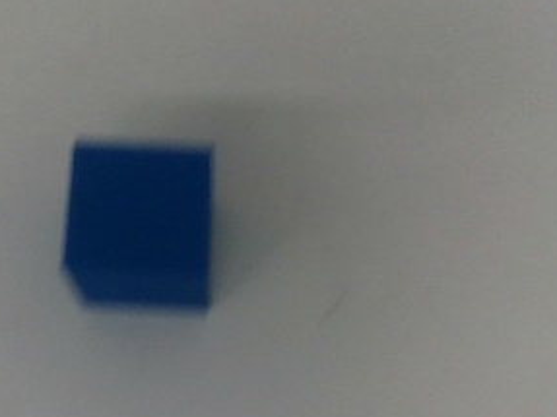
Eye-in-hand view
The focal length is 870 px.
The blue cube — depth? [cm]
Roughly 29.7 cm

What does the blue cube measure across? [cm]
Roughly 4.9 cm

